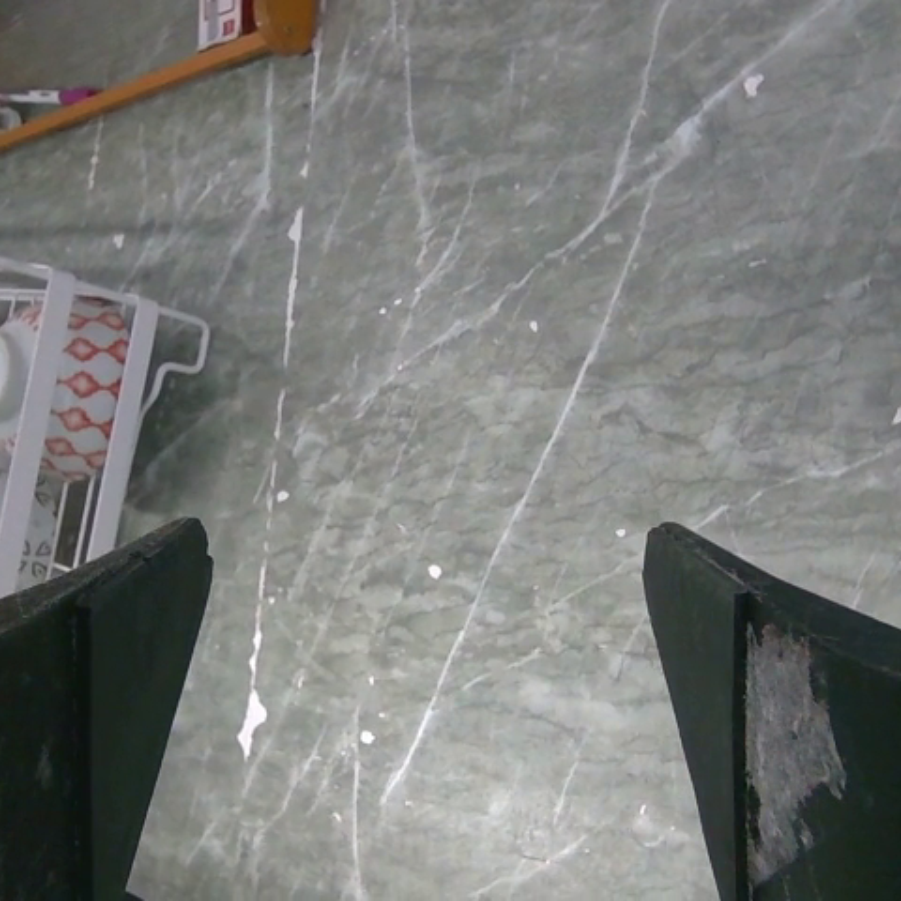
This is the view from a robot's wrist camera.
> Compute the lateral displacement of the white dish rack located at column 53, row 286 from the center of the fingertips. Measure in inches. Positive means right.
-8.3
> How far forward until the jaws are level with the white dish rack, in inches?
9.1
